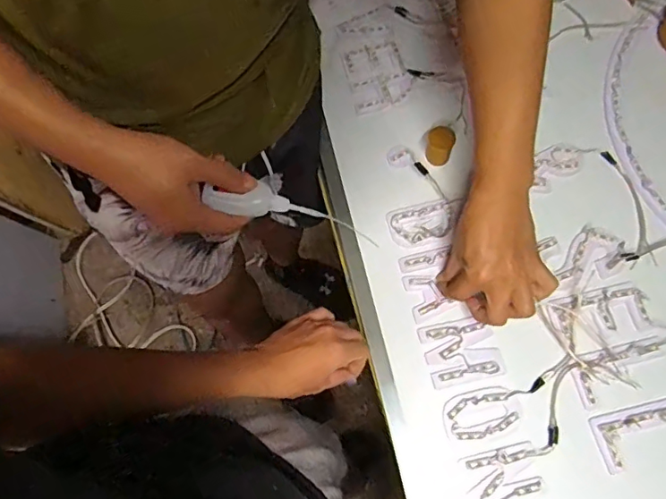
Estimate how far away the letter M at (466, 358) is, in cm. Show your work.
Opposite edges: (427, 365), (498, 348)
Physical size ~ 8.3 cm
Size in pixels = sqrt((498 - 427)**2 + (365 - 348)**2) = 73 px
Focal length ~ 520 px
Depth = focal length * physical size / size in pixels = 520 * 8.3 / 73 = 59.1 cm
